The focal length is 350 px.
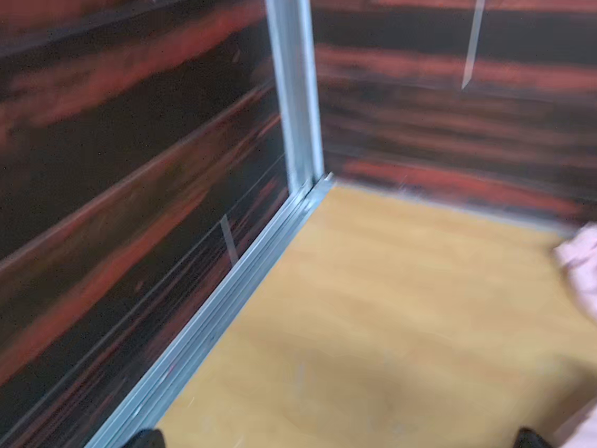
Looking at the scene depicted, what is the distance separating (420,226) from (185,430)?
1.169ft

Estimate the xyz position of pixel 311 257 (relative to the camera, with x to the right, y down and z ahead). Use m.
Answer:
(0.020, 0.043, 0.458)

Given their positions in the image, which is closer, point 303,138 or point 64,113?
point 64,113

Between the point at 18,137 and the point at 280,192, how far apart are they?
375 mm

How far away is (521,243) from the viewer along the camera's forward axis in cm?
43.3

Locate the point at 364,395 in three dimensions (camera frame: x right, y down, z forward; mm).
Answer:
(63, 149, 316)

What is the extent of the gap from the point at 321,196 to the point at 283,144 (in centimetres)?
9.8

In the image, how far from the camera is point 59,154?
0.29 metres

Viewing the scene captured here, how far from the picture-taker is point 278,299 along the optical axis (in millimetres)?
413

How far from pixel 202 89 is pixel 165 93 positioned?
52 mm

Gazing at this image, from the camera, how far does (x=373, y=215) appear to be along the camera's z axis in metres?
0.51

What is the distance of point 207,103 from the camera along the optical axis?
16.37 inches

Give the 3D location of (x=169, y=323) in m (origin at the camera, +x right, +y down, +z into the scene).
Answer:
(-0.149, 0.112, 0.430)

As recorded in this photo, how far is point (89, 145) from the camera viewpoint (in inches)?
12.23

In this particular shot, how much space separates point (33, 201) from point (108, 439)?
0.23m

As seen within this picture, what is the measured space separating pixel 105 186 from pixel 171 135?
83mm

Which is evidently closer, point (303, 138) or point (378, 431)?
point (378, 431)

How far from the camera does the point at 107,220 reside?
1.104 feet

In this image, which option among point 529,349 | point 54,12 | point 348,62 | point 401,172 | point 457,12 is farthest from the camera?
point 401,172

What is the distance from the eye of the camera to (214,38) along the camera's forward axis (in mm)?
407

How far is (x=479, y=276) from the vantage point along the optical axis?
401 mm

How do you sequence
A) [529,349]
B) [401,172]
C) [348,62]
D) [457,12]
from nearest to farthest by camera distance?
[529,349], [457,12], [348,62], [401,172]

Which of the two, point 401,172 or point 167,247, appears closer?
point 167,247
